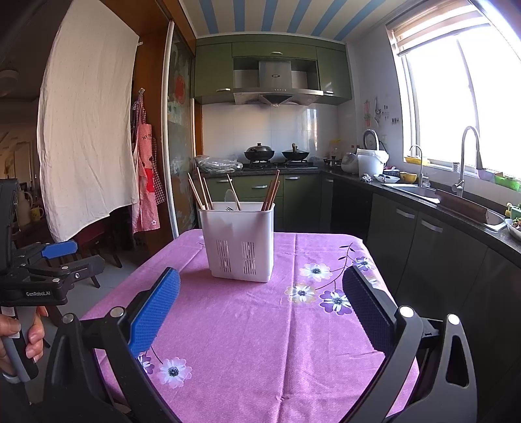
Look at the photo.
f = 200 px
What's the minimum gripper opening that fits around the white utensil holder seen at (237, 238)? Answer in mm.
137 millimeters

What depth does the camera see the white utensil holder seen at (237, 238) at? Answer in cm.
37.5 centimeters

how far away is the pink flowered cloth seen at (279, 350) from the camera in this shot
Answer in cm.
23.8 centimeters

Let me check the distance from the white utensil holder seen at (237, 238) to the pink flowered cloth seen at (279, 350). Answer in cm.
21.3 centimeters

